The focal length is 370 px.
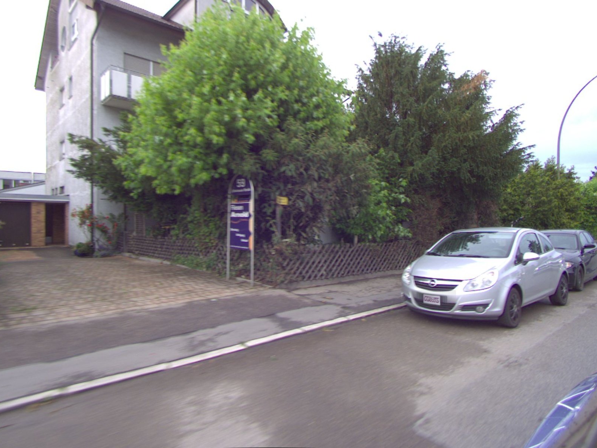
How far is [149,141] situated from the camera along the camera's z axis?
7842 mm

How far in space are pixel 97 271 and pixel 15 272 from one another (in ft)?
7.14

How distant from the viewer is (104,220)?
48.1 feet

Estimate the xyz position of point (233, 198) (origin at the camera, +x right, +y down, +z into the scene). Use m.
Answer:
(-1.53, -0.56, 8.51)

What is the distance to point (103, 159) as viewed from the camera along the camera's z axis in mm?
10921

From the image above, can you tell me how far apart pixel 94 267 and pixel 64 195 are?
9.63 metres

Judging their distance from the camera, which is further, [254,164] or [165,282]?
[165,282]

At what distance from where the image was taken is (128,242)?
47.2 ft

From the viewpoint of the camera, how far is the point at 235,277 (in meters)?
8.71

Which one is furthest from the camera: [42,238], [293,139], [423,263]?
[42,238]

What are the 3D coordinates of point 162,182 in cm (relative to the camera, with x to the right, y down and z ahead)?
(-339, -99, 901)

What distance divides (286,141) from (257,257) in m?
2.54

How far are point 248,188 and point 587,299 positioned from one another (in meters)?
7.10

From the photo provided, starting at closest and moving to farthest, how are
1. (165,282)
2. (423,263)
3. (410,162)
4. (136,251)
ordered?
(423,263)
(165,282)
(410,162)
(136,251)

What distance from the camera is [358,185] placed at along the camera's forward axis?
30.6 ft

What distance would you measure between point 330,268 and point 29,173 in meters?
76.8

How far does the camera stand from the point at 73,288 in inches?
286

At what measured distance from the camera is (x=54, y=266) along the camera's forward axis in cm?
1033

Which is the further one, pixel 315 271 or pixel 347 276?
pixel 347 276

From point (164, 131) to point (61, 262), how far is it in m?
7.05

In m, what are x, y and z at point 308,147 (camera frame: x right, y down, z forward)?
(0.21, -1.59, 8.02)

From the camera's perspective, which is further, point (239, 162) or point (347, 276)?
point (347, 276)

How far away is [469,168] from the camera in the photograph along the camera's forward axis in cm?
1223
